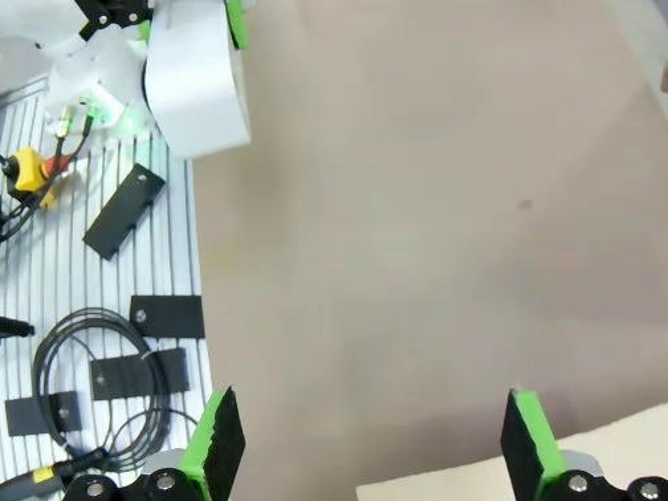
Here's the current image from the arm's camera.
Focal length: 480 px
(1) Can you tell how much farther the camera is from the spot at (179, 351) than from the spot at (481, 345)?
Solution: 170 millimetres
(2) depth from camera for the clock at (192, 74)
Solution: 230 millimetres
(3) Distance of the spot at (481, 345) relative to the spot at (548, 90)?
Solution: 320 millimetres
(4) Of the two, the spot at (594, 424) and the spot at (571, 191), which is closest to the camera?
Solution: the spot at (594, 424)
(5) Compute the depth of the spot at (358, 78) in camera coordinates.
Solution: 555 millimetres
(6) How far away from the viewer does the spot at (351, 253) sit?
Solution: 492 millimetres
(7) Quick one: depth of the spot at (548, 90)?
Solution: 525 millimetres
